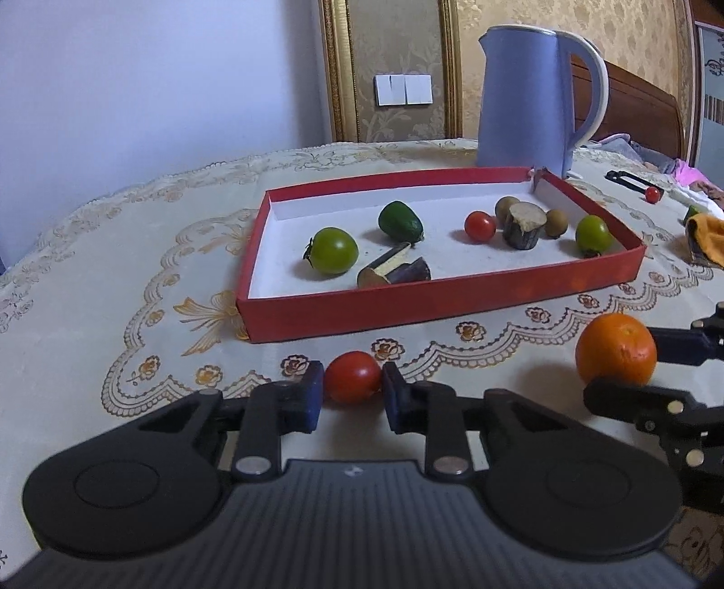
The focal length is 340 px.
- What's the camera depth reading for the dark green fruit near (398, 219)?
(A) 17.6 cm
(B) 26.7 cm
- B
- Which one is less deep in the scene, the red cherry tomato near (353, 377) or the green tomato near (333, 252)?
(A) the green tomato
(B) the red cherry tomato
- B
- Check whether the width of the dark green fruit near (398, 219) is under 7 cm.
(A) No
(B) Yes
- B
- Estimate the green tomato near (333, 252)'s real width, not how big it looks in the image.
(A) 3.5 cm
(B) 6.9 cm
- A
